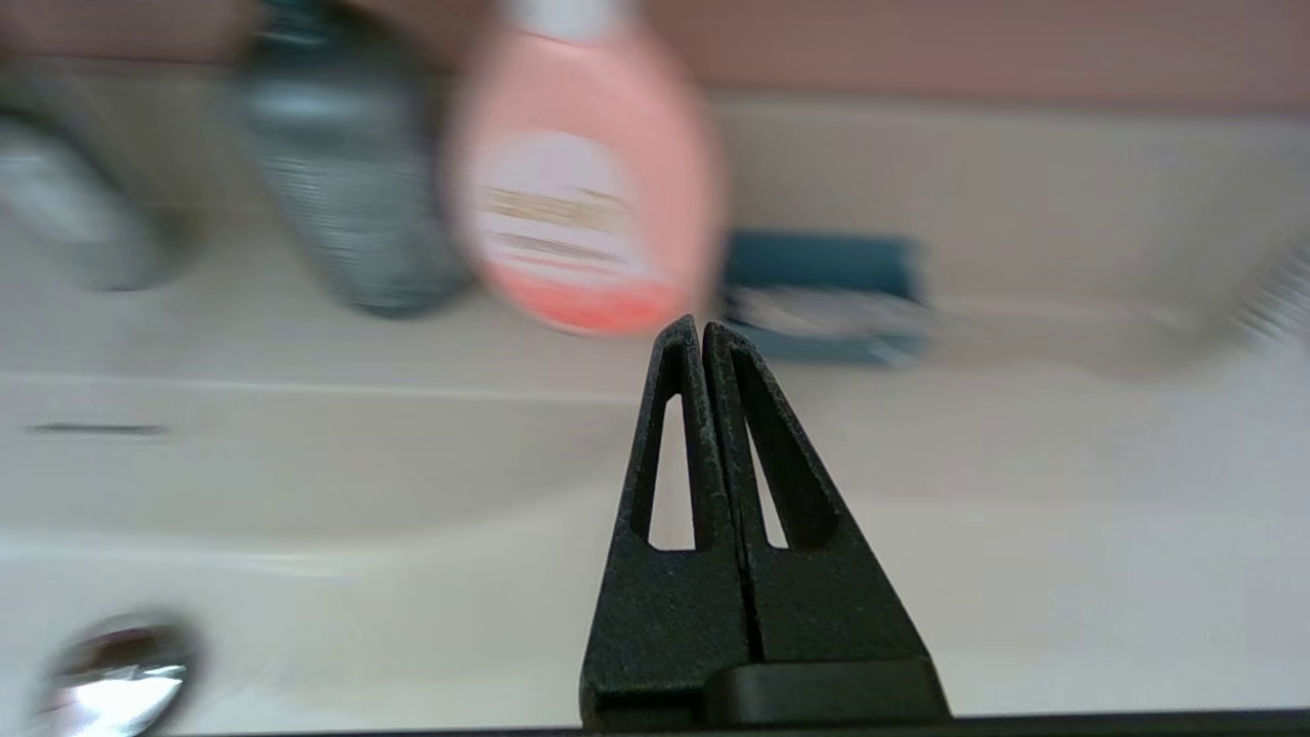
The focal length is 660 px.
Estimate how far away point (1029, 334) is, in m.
0.388
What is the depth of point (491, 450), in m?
0.319
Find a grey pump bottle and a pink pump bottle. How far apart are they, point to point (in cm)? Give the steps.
Grey pump bottle: at (330, 78), depth ~ 23.2 cm
Pink pump bottle: at (588, 172), depth ~ 24.4 cm
Difference in the image plane ~ 9.6 cm
Depth difference = 24.4 - 23.2 = 1.2 cm
Distance = sqrt(difference in the image plane**2 + depth difference**2) = sqrt(9.6**2 + 1.2**2) = 9.7 cm
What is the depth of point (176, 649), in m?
0.341
